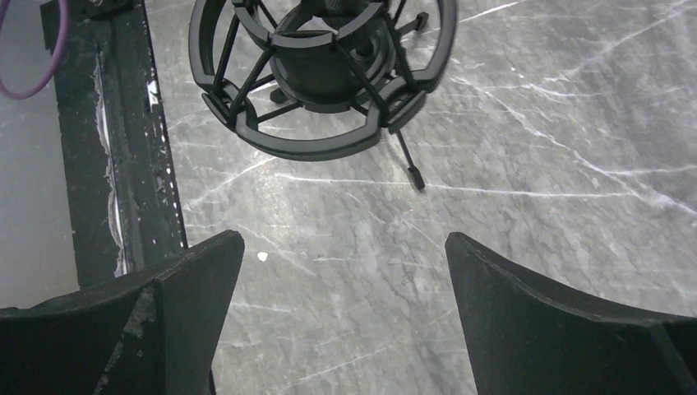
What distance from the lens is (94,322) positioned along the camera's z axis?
0.07 meters

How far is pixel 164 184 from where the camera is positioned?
0.37 meters

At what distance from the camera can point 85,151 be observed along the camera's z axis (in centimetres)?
38.6

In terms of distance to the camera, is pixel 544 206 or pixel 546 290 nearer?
pixel 546 290

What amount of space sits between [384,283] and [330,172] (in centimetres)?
11.8

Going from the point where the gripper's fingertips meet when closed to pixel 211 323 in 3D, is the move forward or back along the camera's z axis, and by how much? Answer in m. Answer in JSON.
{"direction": "back", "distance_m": 0.029}

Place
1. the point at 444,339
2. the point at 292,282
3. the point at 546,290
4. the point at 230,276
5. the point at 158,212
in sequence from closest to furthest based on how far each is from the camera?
the point at 546,290, the point at 230,276, the point at 444,339, the point at 292,282, the point at 158,212

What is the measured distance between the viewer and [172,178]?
37.1 centimetres

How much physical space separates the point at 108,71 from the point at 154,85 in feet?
0.20

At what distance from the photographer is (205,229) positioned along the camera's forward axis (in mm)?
356

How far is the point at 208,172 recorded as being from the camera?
0.37m

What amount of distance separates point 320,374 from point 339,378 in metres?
0.02

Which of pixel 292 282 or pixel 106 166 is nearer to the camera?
pixel 292 282

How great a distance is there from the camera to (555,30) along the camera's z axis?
35.3 cm

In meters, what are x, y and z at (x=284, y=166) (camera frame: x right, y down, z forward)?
(-0.070, -0.029, 0.359)

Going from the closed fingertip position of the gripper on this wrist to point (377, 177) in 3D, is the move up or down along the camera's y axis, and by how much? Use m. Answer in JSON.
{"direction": "up", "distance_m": 0.037}

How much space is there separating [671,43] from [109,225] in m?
0.58

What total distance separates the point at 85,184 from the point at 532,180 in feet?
1.49

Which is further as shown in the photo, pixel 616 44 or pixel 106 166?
pixel 106 166

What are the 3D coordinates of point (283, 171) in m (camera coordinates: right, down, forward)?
(-0.071, -0.024, 0.358)

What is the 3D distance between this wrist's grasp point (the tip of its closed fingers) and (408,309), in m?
0.20

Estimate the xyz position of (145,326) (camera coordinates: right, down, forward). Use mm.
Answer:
(-49, 31, 83)

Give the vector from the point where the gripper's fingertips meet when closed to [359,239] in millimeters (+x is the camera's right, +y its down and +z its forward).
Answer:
(10, 22, 186)

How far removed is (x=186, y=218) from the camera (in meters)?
0.36

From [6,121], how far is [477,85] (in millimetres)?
525

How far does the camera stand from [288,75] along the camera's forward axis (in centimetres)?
12.9

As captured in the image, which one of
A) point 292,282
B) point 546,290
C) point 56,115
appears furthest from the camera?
point 56,115
